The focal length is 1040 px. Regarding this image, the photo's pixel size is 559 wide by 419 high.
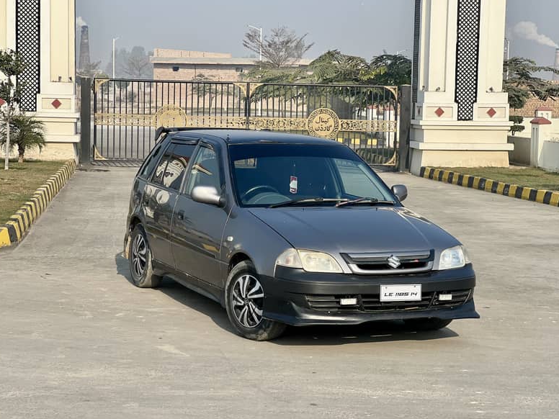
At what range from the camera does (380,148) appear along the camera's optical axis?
1140 inches

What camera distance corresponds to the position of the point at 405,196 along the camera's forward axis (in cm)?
882

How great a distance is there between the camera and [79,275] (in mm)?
10403

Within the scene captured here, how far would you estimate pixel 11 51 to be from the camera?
73.5ft

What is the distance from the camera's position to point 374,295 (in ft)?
23.2

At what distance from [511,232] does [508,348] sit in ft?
23.8

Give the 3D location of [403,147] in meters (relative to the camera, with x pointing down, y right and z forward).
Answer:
(-1.55, 3.11, 26.25)

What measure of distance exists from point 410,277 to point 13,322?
305 cm

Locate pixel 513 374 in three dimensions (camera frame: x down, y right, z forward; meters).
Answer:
(1.04, 1.48, 6.57)

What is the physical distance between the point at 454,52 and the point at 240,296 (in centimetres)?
1895

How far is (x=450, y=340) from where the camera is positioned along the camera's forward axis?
24.9ft

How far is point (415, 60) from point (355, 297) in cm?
1983

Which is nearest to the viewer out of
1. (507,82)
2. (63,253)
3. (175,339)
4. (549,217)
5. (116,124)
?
(175,339)

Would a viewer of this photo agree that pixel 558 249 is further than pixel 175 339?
Yes

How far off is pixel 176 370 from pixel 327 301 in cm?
119

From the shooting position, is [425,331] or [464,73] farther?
[464,73]

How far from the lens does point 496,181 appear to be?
70.0 feet

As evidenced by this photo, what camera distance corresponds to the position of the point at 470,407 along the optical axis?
574cm

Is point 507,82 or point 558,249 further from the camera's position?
point 507,82

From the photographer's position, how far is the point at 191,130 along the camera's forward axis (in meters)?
9.58

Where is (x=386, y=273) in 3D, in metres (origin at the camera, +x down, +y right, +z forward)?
(0.43, 0.73, 7.08)

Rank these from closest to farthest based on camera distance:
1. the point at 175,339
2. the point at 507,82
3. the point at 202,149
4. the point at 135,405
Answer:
the point at 135,405
the point at 175,339
the point at 202,149
the point at 507,82

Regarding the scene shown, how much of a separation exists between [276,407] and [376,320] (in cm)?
184
